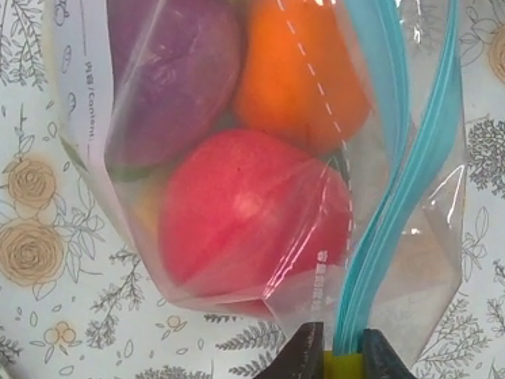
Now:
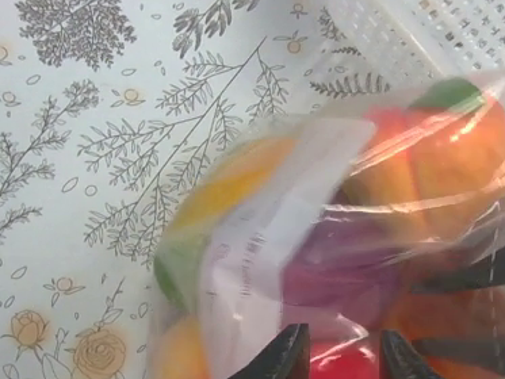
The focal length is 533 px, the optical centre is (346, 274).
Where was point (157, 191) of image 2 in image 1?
[16, 7]
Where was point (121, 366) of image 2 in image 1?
[54, 187]
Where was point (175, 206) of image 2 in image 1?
[40, 16]
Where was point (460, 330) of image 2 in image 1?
moved
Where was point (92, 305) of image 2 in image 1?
[5, 139]
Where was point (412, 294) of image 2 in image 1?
moved
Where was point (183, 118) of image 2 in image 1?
out of view
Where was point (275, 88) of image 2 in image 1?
out of view
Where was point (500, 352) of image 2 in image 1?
moved
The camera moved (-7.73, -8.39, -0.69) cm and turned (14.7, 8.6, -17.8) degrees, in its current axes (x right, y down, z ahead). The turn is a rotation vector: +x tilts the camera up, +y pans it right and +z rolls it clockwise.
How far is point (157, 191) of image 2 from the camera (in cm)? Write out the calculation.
Same point in image 1: (16, 7)
Lens distortion: too large to triangulate
Depth ≈ 31.3 cm
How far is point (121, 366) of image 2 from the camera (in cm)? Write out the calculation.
Same point in image 1: (54, 187)
Lens distortion: small
Without the rotation = (54, 187) rotated by (-14.7, -8.6, 17.8) degrees = (-24, 218)
Shift in y = 218 - 366 = -148 px
Pixels from centre = 218 - 274 = -56 px
Depth = (focal length × move down - pixels from centre × move ahead) / shift = (533 × (-8.39) - (-56) × (-0.69)) / (-148) = (-4471.87 - 38.64) / (-148) = -4510.51 / (-148) = 30.5 cm
